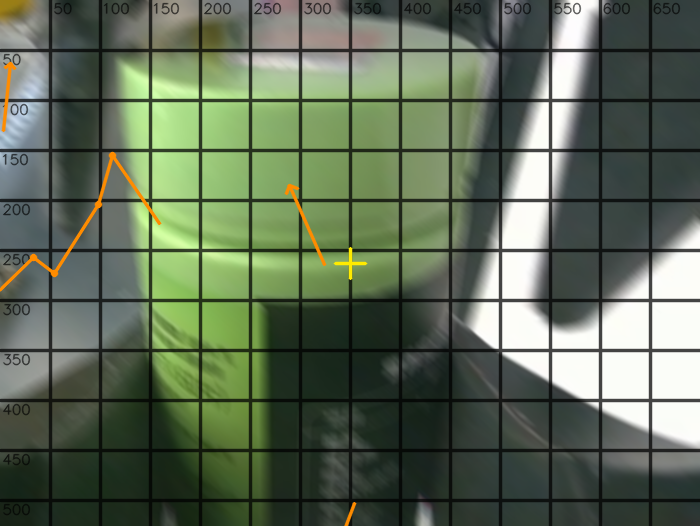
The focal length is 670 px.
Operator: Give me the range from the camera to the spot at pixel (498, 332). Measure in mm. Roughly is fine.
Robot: 408 millimeters
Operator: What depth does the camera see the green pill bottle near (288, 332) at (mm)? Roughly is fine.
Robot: 87 millimeters
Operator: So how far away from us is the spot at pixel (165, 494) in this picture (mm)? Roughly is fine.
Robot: 122 millimeters
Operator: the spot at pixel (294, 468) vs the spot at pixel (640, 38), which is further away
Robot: The spot at pixel (640, 38)
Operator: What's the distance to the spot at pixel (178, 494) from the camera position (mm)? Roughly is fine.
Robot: 116 millimeters
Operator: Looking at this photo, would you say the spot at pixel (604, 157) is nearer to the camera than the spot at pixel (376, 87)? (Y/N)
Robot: N
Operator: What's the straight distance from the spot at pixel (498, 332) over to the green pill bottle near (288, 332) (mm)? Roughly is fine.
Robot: 336 millimeters
